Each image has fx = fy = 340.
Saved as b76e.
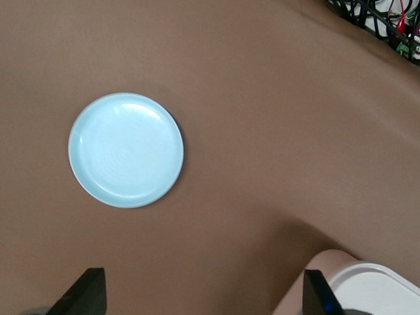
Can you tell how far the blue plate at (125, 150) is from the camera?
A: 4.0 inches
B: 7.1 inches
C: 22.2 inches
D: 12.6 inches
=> C
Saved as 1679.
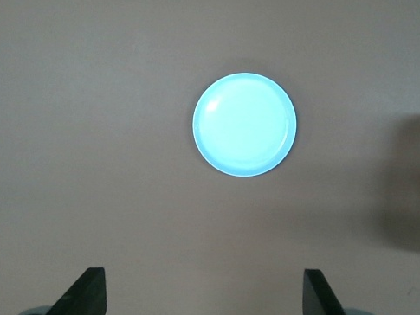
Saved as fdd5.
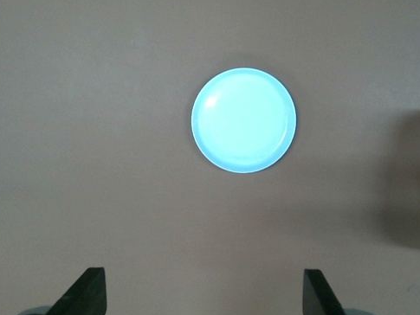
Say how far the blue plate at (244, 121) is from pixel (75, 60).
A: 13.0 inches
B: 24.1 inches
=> A
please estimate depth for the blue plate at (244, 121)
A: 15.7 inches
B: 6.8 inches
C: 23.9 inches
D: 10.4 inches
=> C
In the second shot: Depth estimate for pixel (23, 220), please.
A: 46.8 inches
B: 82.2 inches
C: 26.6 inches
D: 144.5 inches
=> C
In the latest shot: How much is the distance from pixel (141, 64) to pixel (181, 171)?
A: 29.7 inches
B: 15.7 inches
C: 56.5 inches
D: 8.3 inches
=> D
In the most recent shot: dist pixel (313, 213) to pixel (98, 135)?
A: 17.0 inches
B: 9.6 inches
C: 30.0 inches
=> A
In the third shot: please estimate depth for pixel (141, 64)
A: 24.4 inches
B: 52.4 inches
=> A
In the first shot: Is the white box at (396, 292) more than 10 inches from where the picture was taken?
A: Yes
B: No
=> A
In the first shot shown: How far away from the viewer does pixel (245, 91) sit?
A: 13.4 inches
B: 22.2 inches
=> B
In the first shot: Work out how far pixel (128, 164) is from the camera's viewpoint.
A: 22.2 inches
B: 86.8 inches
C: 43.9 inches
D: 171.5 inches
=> A
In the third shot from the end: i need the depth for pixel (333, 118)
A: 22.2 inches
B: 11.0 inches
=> A
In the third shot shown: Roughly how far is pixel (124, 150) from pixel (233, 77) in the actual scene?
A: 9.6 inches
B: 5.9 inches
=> A
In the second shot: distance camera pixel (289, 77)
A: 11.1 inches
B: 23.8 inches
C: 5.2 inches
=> B
